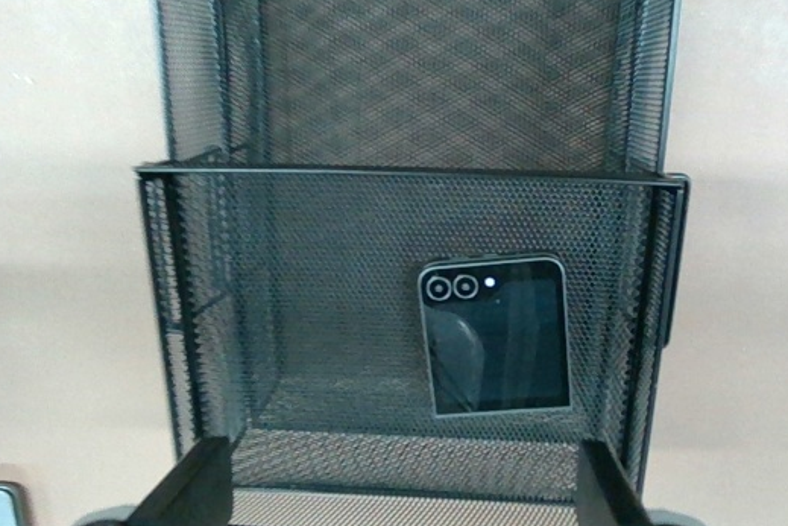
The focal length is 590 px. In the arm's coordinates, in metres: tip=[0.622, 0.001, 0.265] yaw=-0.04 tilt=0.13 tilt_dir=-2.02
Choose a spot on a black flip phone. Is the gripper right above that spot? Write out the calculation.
Black flip phone: pixel (494, 336)
Where the gripper would land: (437, 300)
Gap right in the image ≈ 0.027 m
Gap up in the image ≈ -0.018 m
Image right, in the arm's axes = (cos(yaw), sin(yaw)) = (cos(-0.04), sin(-0.04)) = (0.999, -0.040)
Image up, in the arm's axes = (-sin(yaw), cos(yaw)) = (0.040, 0.999)
Move = gap right × image right + gap up × image up = 0.027 × (0.999, -0.040) + (-0.018) × (0.040, 0.999) = (0.026, -0.019) m
Goal = tip + move = (0.622, 0.001) + (0.026, -0.019) = (0.648, -0.018) m
Length of the move = √(0.026² + (-0.019)²) = 0.032 m
Lined up (within 0.02 m)? 0.032 ≥ 0.02, so no
